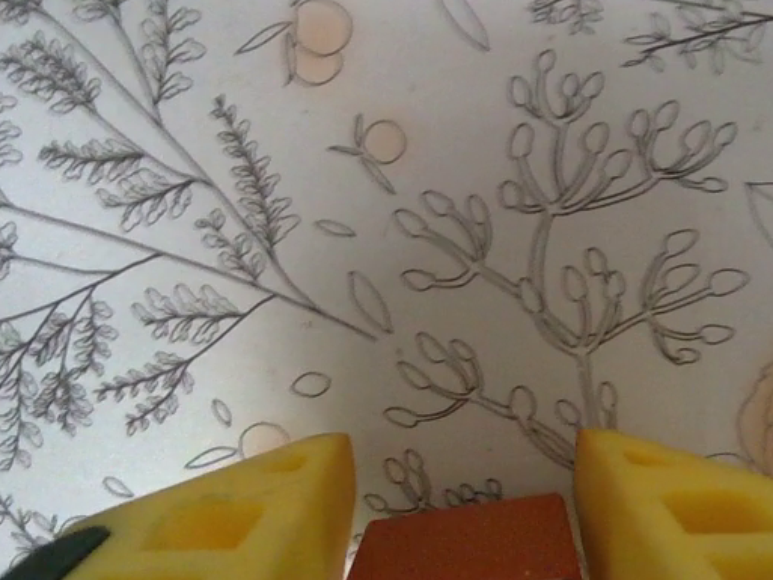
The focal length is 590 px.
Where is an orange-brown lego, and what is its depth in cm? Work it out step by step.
Position in the image: (494, 549)
Edges: (360, 546), (573, 546)
Size in pixels = 573 - 360 = 213 px
Real size ≈ 3.3 cm
Depth = focal length * real size / size in pixels = 590 * 3.3 / 213 = 9.1 cm
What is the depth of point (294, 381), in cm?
9.7
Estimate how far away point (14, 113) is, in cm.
9.6
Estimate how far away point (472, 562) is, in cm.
8.2
